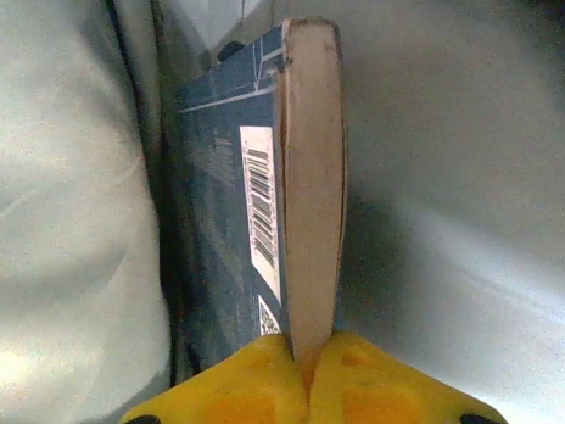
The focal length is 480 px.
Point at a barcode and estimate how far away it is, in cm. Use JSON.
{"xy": [255, 139], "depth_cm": 9.2}
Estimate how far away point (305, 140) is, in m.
0.08
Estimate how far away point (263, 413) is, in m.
0.07
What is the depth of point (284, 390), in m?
0.07
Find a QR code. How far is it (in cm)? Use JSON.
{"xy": [270, 322], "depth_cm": 9.8}
